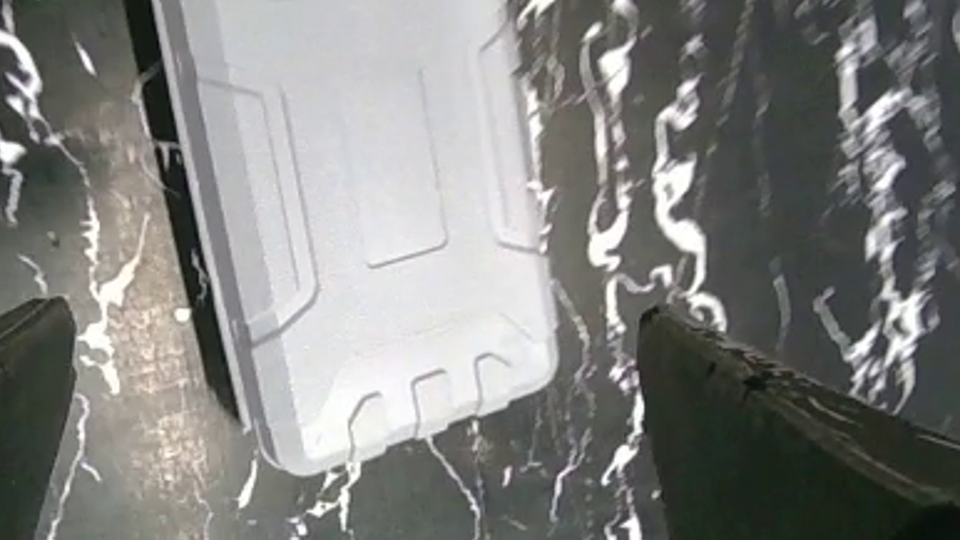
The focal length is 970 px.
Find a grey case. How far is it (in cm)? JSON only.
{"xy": [339, 43], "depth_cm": 31.0}
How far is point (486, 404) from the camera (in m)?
0.352
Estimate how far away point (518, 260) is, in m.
0.348
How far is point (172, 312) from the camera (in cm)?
34.6
